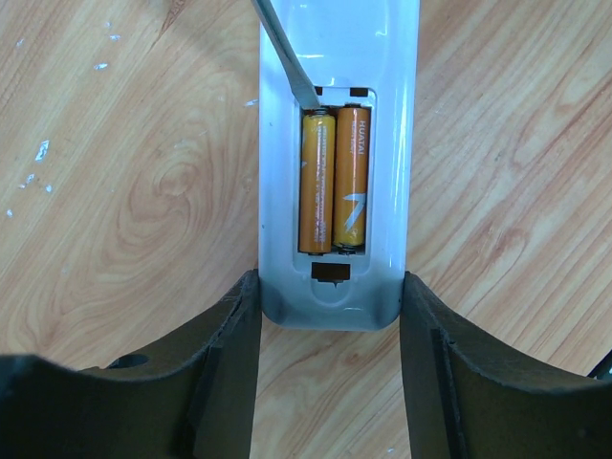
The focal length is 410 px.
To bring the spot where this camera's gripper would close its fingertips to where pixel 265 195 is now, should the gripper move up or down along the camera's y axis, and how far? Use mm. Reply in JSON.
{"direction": "up", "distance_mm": 30}

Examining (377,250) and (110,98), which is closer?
(377,250)

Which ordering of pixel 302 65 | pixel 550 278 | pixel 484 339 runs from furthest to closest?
pixel 550 278 → pixel 302 65 → pixel 484 339

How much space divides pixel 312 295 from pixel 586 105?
4.50 inches

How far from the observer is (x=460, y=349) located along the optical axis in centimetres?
8.0

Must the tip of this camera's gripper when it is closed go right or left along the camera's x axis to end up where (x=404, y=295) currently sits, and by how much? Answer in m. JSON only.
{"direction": "right", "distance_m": 0.021}

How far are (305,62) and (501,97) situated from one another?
69 millimetres

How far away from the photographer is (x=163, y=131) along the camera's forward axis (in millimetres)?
151

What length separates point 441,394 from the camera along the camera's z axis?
8.2 cm

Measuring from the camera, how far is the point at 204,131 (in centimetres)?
15.0

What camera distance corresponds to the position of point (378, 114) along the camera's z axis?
12.4 cm

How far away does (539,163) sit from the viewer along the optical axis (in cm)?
13.9

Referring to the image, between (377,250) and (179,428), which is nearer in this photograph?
(179,428)

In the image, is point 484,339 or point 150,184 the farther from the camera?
point 150,184

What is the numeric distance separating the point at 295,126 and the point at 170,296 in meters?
0.081

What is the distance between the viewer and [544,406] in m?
0.043

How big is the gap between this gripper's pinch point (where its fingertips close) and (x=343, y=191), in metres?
0.037

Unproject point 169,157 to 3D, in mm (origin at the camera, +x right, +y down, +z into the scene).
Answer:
(-48, -26, 152)

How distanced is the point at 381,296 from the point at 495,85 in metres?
0.082

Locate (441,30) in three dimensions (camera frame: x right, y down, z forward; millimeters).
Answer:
(46, -68, 137)

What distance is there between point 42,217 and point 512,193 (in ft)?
0.564

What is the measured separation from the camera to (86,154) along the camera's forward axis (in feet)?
0.508

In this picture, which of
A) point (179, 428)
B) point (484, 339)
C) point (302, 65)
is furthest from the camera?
point (302, 65)

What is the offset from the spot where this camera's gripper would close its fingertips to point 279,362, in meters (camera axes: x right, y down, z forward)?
(-0.020, 0.032, 0.010)

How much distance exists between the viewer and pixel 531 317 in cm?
14.6

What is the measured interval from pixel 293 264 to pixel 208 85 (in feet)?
0.228

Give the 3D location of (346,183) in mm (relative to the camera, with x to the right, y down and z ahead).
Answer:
(13, -14, 127)
